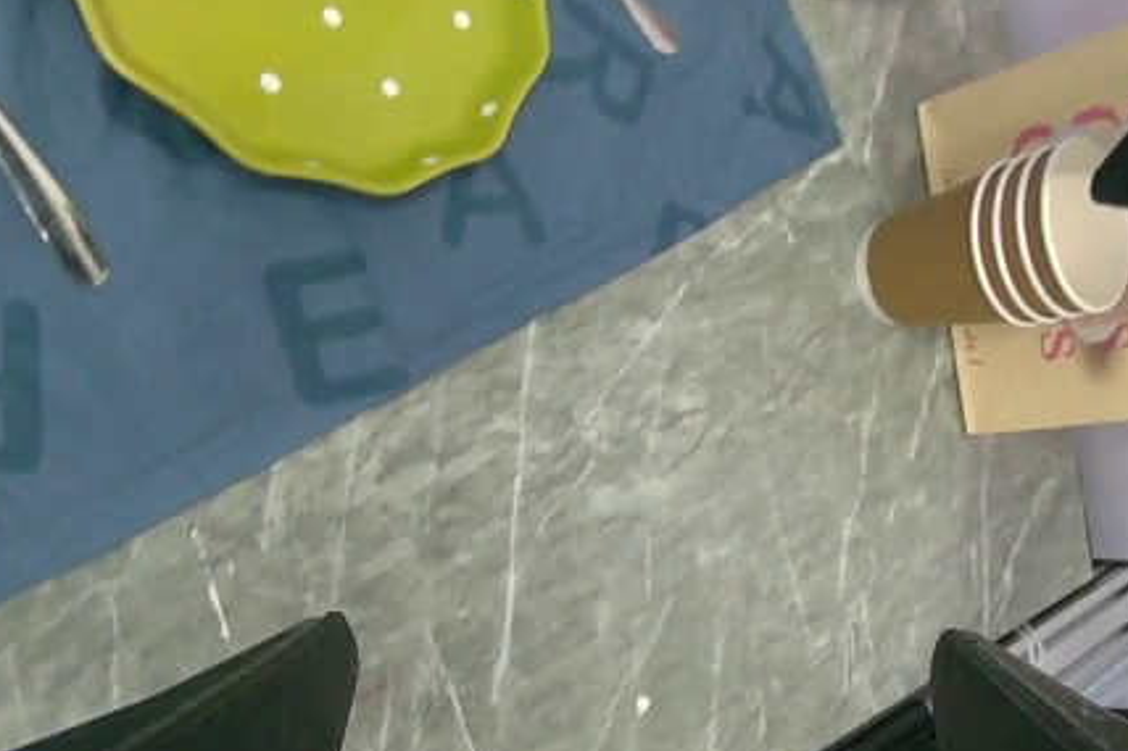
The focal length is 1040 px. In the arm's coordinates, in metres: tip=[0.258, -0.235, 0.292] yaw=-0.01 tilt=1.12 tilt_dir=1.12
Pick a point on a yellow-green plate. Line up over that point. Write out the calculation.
Yellow-green plate: at (351, 30)
Going straight down, the gripper lands at: (140, 606)
Gap right in the image ≈ 0.060 m
Gap up in the image ≈ 0.223 m
Image right, in the arm's axes = (cos(yaw), sin(yaw)) = (cos(-0.01), sin(-0.01)) = (1.000, -0.010)
Image up, in the arm's axes = (-sin(yaw), cos(yaw)) = (0.010, 1.000)
Move = gap right · image right + gap up · image up = 0.060 · (1.000, -0.010) + 0.223 · (0.010, 1.000) = (0.062, 0.222) m
Target = tip + move = (0.258, -0.235) + (0.062, 0.222) = (0.320, -0.013) m
Length of the move = √(0.062² + 0.222²) = 0.230 m
Lined up before the move (within 0.02 m)? 0.230 ≥ 0.02, so no
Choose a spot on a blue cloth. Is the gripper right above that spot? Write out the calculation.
Blue cloth: at (30, 417)
Going straight down, the gripper lands at: (140, 606)
Gap right in the image ≈ -0.038 m
Gap up in the image ≈ 0.061 m
Image right, in the arm's axes = (cos(yaw), sin(yaw)) = (cos(-0.01), sin(-0.01)) = (1.000, -0.010)
Image up, in the arm's axes = (-sin(yaw), cos(yaw)) = (0.010, 1.000)
Move = gap right · image right + gap up · image up = -0.038 · (1.000, -0.010) + 0.061 · (0.010, 1.000) = (-0.037, 0.061) m
Target = tip + move = (0.258, -0.235) + (-0.037, 0.061) = (0.221, -0.174) m
Length of the move = √((-0.037)² + 0.061²) = 0.071 m
Lined up (within 0.02 m)? 0.071 ≥ 0.02, so no
